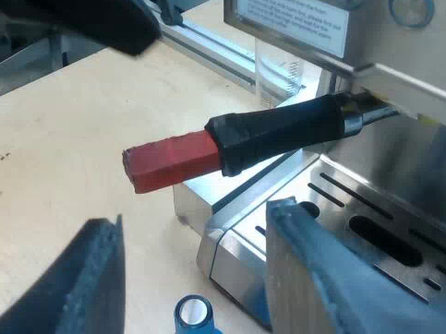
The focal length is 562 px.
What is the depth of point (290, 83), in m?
0.551
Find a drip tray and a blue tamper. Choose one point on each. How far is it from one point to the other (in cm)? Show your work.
Drip tray: pixel (377, 214), depth ≈ 43.1 cm
Blue tamper: pixel (192, 315), depth ≈ 35.7 cm
Gap across the image ≈ 15.1 cm
Depth gap = 43.1 - 35.7 = 7.4 cm
Total distance = √(gap across the image² + depth gap²) = √(15.1² + 7.4²) = 16.8 cm
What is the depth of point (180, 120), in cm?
62.3
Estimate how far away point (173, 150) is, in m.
0.291
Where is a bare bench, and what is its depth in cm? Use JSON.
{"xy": [16, 187], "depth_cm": 55.6}
